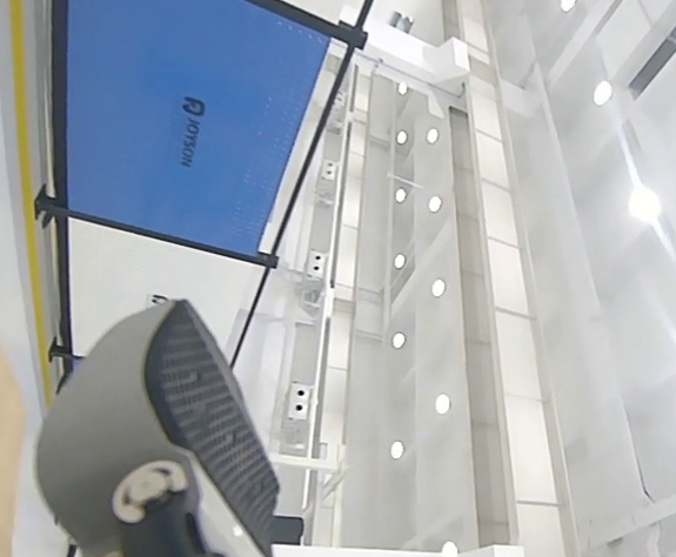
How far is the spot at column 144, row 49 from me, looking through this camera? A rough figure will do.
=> Maybe 256cm.
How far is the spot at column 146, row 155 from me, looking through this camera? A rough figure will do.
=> Maybe 299cm.
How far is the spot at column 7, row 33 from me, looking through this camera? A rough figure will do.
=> Maybe 233cm.
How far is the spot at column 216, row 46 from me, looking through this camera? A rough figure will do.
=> Maybe 250cm.
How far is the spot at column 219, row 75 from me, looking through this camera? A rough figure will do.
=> Maybe 260cm.
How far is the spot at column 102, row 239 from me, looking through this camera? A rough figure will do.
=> Maybe 345cm.
